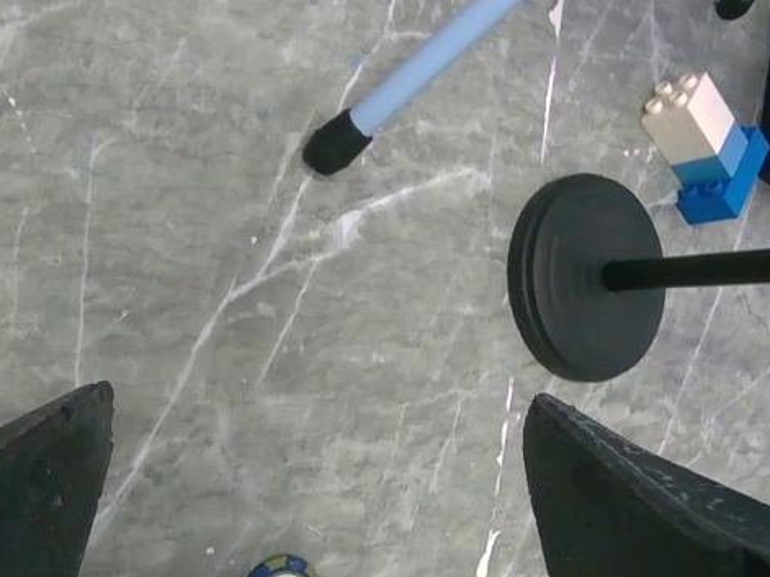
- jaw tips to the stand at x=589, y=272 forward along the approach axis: 17.7cm
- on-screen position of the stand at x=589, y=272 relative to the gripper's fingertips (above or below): Above
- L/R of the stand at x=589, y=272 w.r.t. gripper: Right
